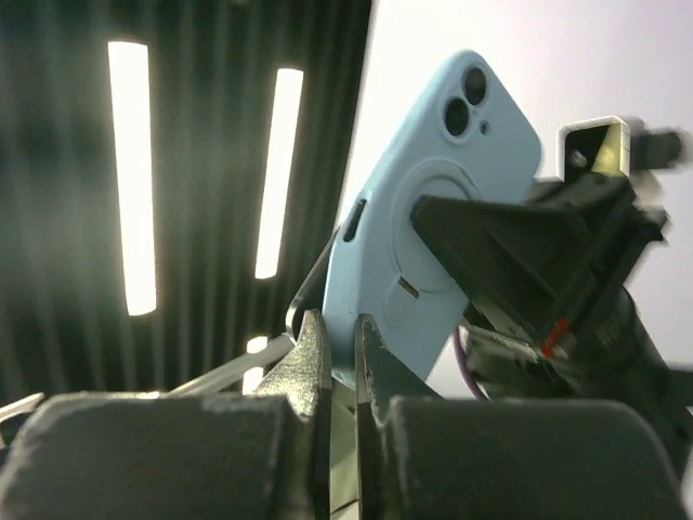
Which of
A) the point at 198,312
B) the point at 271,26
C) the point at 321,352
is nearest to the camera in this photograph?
the point at 321,352

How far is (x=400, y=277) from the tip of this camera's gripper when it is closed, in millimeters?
28

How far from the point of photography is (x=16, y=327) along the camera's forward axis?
159.7 centimetres

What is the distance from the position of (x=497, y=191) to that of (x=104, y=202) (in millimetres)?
1711

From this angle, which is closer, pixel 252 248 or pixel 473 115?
pixel 473 115

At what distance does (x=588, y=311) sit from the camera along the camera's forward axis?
0.640 feet

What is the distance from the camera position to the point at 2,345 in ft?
5.224

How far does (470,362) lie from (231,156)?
176.5 centimetres

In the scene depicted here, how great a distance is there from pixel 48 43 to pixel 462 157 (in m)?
1.506

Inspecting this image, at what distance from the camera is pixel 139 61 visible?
4.556ft

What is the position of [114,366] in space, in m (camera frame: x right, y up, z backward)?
(-1.151, -0.496, -2.046)

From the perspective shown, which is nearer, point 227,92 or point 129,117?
point 129,117

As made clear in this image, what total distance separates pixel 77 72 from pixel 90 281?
2.658 feet

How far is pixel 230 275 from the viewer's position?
229.9cm

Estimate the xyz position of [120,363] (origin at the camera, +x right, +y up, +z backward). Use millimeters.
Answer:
(-1127, -484, -2061)

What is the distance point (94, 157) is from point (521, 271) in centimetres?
164.6

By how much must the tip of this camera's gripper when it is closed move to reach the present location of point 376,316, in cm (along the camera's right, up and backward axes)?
(1.1, 0.0, -0.6)

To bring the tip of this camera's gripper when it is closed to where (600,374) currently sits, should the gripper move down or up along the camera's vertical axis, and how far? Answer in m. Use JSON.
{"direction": "down", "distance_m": 0.041}

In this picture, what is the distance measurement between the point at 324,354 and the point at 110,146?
5.492ft

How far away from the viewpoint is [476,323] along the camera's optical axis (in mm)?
211

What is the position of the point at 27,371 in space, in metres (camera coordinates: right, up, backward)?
(-1.328, -0.437, -1.722)

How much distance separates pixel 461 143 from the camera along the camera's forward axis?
0.179m

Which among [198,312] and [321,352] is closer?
[321,352]

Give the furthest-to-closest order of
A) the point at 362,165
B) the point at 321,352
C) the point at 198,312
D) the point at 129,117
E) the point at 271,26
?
the point at 198,312
the point at 271,26
the point at 129,117
the point at 362,165
the point at 321,352

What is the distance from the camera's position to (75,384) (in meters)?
1.941

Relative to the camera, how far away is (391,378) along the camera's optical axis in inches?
3.43

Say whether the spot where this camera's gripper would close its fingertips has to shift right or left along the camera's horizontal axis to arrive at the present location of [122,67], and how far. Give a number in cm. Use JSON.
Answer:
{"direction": "left", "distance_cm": 74.0}
